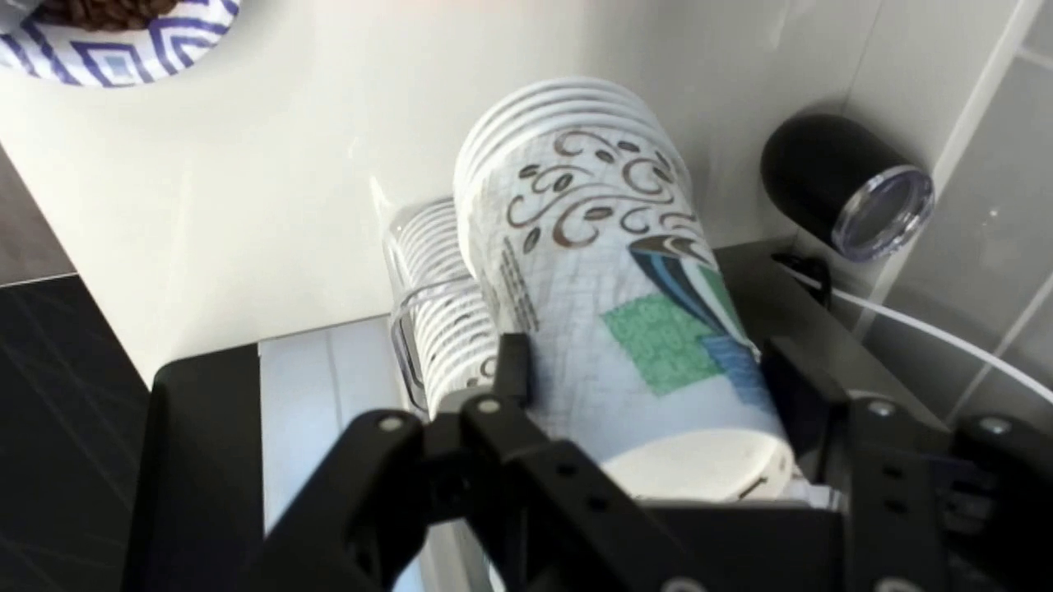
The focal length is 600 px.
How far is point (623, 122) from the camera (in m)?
0.191
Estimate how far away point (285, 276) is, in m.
0.441
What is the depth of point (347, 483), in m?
0.097
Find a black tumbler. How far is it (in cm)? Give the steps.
Location: (850, 190)
Endpoints: (773, 134), (913, 236)
Apparent size = sqrt((913 - 773)**2 + (236 - 134)**2) = 173 px
Real size ~ 13.1 cm
Distance = focal length * real size / apparent size = 600 * 13.1 / 173 = 45.4 cm
